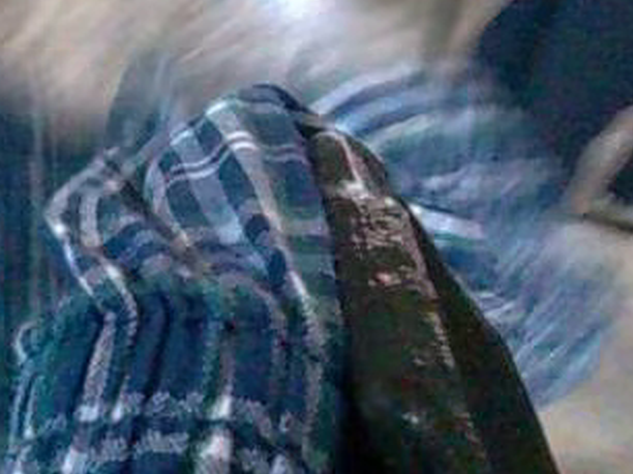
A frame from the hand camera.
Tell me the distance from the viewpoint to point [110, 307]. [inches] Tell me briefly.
Point [110, 307] is at a depth of 3.1 in.

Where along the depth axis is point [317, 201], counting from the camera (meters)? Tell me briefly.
The estimated depth of point [317, 201] from the camera is 0.084 m.

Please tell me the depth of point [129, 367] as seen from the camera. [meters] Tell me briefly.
Relative to the camera, point [129, 367] sits at a depth of 0.074 m.

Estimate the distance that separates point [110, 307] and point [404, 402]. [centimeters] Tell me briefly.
Measured point to point, point [110, 307] and point [404, 402] are 3.0 cm apart.

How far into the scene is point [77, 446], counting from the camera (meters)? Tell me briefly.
The camera is separated from point [77, 446] by 0.073 m.

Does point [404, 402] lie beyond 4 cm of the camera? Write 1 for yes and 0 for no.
1

